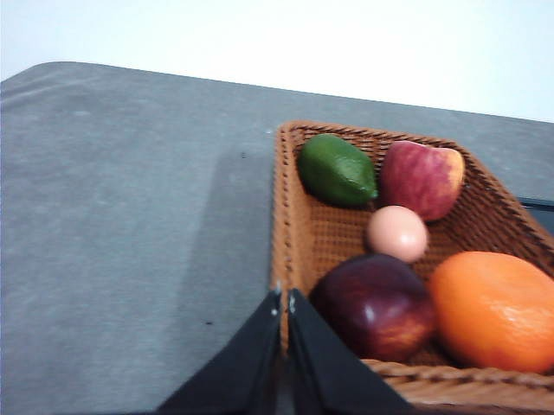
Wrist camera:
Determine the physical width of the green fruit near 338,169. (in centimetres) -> 5.9 cm
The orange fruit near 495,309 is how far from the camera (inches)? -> 8.2 in
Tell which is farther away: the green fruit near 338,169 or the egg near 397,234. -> The green fruit
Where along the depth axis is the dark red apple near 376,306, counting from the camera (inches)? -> 7.7 in
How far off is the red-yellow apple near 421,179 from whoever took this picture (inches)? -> 13.0 in
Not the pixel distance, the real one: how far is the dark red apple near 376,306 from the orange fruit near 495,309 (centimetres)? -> 6.5 cm
